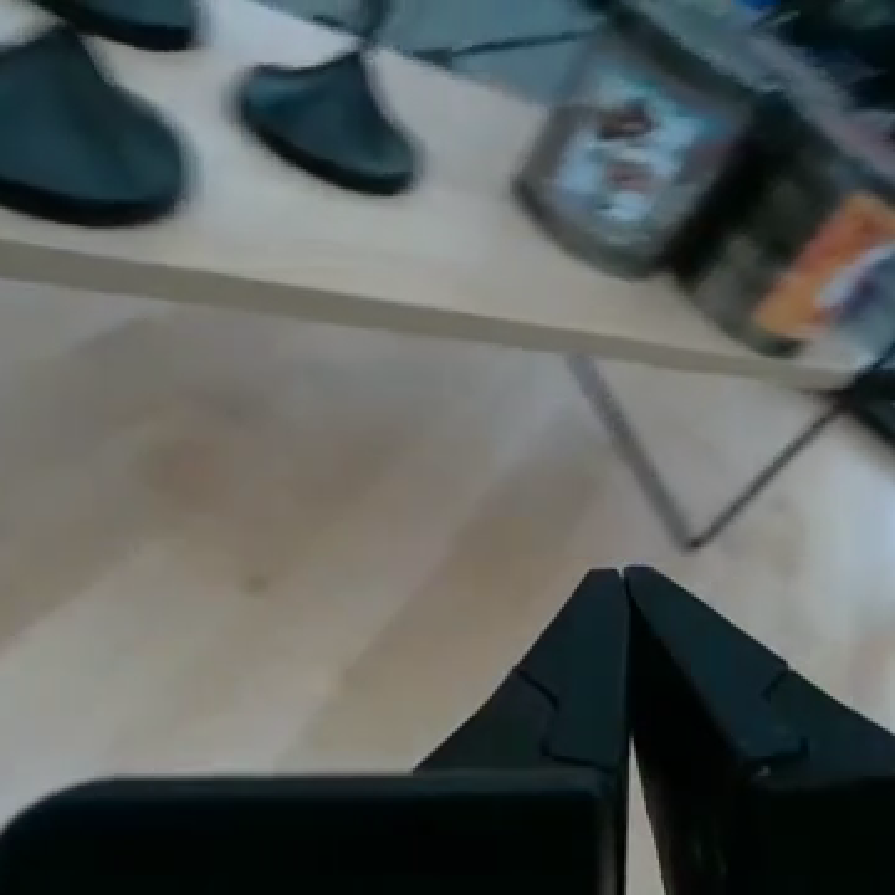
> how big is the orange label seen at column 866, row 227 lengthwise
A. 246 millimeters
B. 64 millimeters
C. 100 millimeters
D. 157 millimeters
B.
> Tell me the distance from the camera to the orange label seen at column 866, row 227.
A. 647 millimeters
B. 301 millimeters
B.
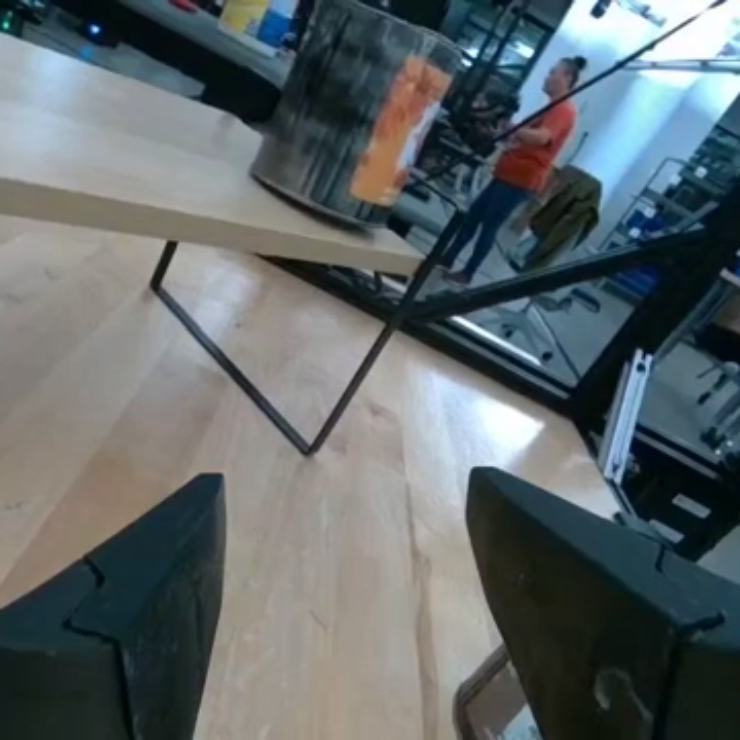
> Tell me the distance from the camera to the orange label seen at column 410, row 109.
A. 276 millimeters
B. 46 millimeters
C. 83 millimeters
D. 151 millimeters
A.
